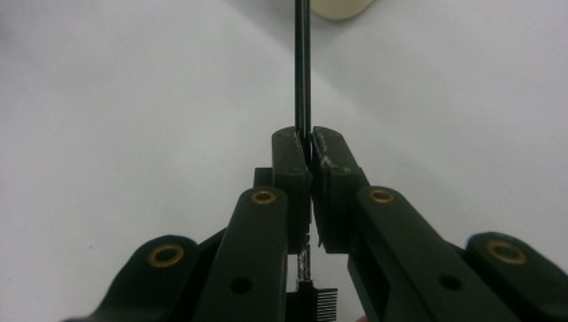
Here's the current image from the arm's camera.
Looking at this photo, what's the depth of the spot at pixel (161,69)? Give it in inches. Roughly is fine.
roughly 7 inches
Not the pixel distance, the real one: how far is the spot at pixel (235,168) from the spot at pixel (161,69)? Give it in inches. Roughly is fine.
roughly 3 inches
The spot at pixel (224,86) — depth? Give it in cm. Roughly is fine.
roughly 18 centimetres
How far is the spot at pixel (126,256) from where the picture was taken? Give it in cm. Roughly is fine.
roughly 15 centimetres
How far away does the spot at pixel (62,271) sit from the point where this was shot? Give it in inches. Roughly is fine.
roughly 6 inches
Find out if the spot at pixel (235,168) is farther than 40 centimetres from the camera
no
